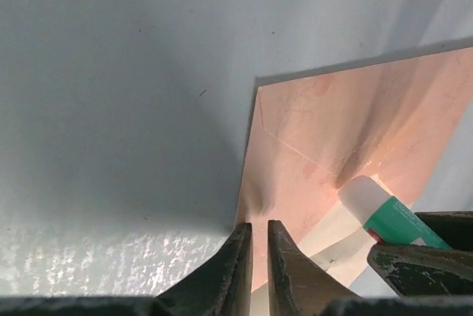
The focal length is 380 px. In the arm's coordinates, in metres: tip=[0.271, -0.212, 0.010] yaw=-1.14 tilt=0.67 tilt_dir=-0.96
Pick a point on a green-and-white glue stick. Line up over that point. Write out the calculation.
Green-and-white glue stick: at (383, 212)
Going straight down, the gripper lands at: (250, 224)
Gap right in the picture ≈ 0.048 m
Gap up in the picture ≈ -0.001 m
Picture right, in the arm's axes = (cos(yaw), sin(yaw)) = (cos(-1.14), sin(-1.14)) = (0.418, -0.909)
Picture up, in the arm's axes = (-sin(yaw), cos(yaw)) = (0.909, 0.418)
Move = gap right × picture right + gap up × picture up = 0.048 × (0.418, -0.909) + (-0.001) × (0.909, 0.418) = (0.019, -0.044) m
Goal = tip + move = (0.271, -0.212) + (0.019, -0.044) = (0.290, -0.256) m
Length of the move = √(0.019² + (-0.044)²) = 0.048 m
Lined up to begin with (within 0.02 m)? 0.048 ≥ 0.02, so no
